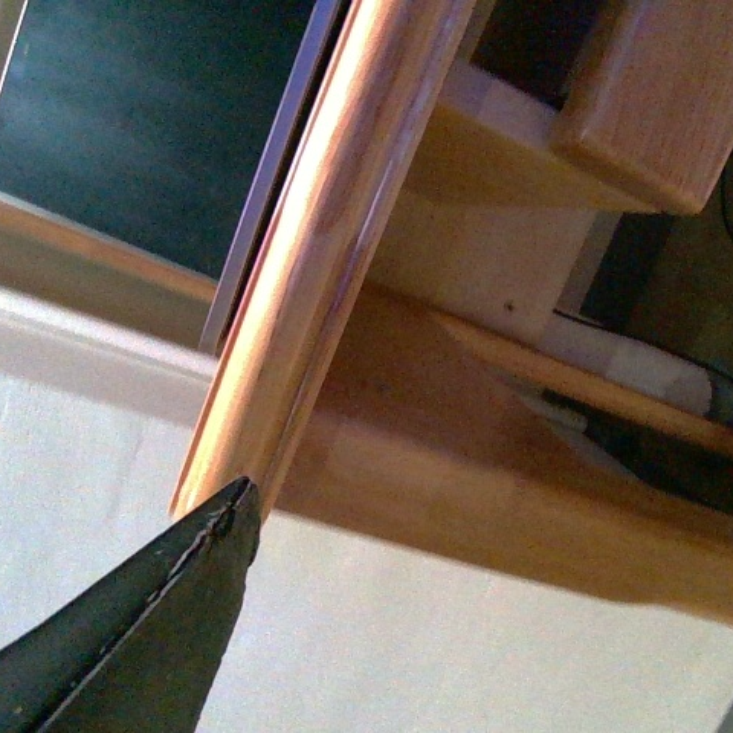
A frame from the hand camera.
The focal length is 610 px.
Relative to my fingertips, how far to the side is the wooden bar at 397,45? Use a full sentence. Lining my fingers up with the wooden bar at 397,45 takes a sideways move of 2 cm to the left.
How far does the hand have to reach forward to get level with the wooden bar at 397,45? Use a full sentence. The approach depth from the fingertips to the wooden bar at 397,45 is about 8 cm.
